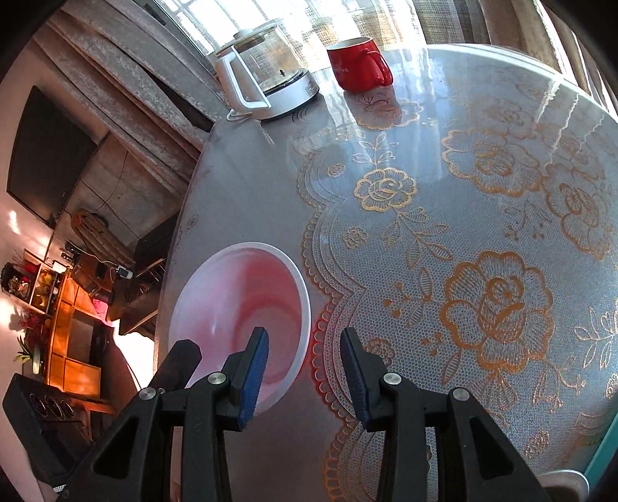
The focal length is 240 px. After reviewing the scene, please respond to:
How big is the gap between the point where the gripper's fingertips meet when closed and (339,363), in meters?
0.04

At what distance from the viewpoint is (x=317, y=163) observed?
250 millimetres

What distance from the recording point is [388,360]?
0.450 feet

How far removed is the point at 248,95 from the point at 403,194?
282 millimetres

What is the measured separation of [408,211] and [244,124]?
1.302 ft

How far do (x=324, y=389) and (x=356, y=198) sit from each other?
161 mm

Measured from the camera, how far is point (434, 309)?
138 millimetres

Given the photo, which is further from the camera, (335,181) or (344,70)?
(344,70)

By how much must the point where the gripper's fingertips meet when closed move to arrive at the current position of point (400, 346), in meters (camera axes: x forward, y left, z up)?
(0.009, -0.061, -0.013)

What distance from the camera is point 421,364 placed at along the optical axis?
0.417ft

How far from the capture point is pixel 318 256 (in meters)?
0.19

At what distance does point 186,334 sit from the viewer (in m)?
0.16

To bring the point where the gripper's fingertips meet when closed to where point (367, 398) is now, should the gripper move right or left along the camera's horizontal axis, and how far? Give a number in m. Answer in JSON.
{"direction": "right", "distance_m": 0.020}

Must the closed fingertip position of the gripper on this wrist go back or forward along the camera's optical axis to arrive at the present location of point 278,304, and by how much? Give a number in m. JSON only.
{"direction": "forward", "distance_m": 0.058}

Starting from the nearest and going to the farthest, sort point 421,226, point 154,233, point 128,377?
point 421,226 < point 154,233 < point 128,377

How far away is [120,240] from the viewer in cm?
123.6

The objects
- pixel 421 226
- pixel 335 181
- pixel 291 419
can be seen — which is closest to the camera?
pixel 291 419

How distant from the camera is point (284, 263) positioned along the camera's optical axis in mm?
136

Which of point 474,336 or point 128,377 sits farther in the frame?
point 128,377

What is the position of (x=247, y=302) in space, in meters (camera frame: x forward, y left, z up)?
(0.190, 0.047, -0.028)

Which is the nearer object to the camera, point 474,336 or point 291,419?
point 474,336

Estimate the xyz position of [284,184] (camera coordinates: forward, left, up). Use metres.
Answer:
(0.256, 0.022, 0.097)

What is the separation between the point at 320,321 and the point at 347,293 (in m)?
0.03

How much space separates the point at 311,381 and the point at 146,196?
133.2 centimetres

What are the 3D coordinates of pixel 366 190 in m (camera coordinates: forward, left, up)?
(0.204, -0.057, 0.073)

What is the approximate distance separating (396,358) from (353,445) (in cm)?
6.5

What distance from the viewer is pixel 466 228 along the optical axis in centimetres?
14.9
